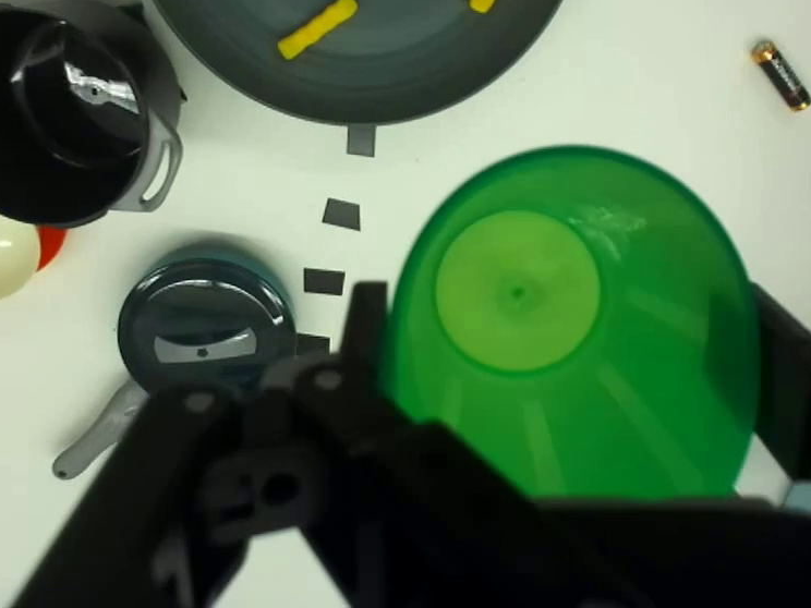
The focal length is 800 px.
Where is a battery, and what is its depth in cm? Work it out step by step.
Location: (770, 59)
Endpoints: (757, 44), (806, 108)
Apparent size = sqrt((806 - 757)**2 + (108 - 44)**2) = 81 px
Real size ~ 5.2 cm
Depth = focal length * real size / apparent size = 800 * 5.2 / 81 = 51.4 cm
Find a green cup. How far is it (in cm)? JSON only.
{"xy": [571, 333], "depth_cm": 18.7}
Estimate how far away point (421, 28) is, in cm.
47.4
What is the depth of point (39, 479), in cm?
58.1
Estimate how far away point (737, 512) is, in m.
0.094
